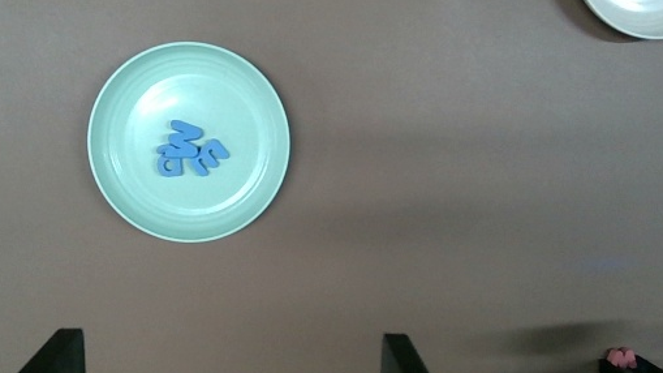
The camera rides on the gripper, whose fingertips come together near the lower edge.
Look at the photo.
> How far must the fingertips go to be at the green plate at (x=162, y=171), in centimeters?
The fingertips are 37.1 centimeters from the green plate at (x=162, y=171).
